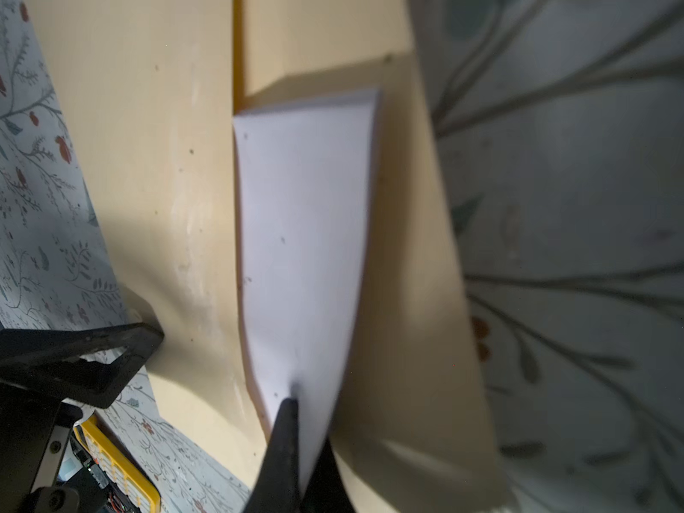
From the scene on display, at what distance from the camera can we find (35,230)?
0.559 ft

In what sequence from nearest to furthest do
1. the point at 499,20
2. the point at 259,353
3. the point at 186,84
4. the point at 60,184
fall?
the point at 499,20 < the point at 186,84 < the point at 259,353 < the point at 60,184

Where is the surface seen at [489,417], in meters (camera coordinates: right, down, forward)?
(0.032, 0.033, 0.070)

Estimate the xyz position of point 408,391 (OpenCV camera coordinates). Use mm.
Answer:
(16, 32, 76)

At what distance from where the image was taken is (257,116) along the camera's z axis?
2.42 inches

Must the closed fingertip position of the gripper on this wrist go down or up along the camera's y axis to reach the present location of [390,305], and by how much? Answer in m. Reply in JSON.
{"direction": "up", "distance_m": 0.038}

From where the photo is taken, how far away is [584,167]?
0.047m

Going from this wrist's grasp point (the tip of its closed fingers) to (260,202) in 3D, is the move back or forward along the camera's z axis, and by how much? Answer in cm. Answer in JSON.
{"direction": "back", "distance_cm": 2.4}

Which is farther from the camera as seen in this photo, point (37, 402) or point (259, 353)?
point (37, 402)

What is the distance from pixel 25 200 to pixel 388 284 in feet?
0.780

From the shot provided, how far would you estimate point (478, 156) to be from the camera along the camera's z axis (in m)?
0.052

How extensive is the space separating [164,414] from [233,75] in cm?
19.3

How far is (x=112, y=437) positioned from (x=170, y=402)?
0.234 m

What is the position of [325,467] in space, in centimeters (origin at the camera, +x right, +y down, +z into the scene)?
(-0.4, 4.5, 6.6)

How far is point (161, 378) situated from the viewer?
0.152 metres

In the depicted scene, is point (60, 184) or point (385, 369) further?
point (60, 184)

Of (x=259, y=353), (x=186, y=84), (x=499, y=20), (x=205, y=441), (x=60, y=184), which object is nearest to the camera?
(x=499, y=20)

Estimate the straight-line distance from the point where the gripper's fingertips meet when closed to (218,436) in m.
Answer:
0.079

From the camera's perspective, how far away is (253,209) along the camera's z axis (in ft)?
0.238

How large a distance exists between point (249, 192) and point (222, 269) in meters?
0.030

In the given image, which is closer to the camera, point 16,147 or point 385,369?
point 385,369

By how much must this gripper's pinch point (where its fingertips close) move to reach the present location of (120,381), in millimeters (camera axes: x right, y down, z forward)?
(-106, 16, 49)

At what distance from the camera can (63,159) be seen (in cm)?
11.6

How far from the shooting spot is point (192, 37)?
0.061m

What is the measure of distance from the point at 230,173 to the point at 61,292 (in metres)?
0.224

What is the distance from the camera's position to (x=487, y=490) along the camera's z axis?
7.8cm

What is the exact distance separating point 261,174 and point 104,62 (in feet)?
0.214
